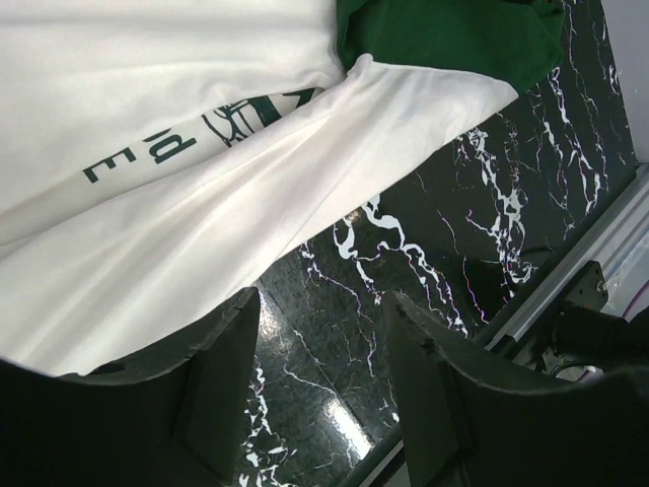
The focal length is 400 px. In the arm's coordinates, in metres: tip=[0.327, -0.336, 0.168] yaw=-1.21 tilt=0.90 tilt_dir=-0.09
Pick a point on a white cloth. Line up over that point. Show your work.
White cloth: at (97, 284)
Where the gripper would land: (221, 258)
Error right in the image: about -0.076 m
Error up in the image: about -0.013 m
Image right, in the arm's axes = (cos(yaw), sin(yaw)) = (cos(-1.21), sin(-1.21)) = (0.353, -0.936)
Image up, in the arm's axes = (-sin(yaw), cos(yaw)) = (0.936, 0.353)
Move = error right * image right + error up * image up = -0.076 * (0.353, -0.936) + (-0.013) * (0.936, 0.353) = (-0.039, 0.067) m
Goal = tip + move = (0.327, -0.336) + (-0.039, 0.067) = (0.288, -0.269) m
Length of the move = sqrt((-0.039)^2 + 0.067^2) = 0.078 m
Lined up before the move (within 0.02 m)? 0.078 >= 0.02, so no
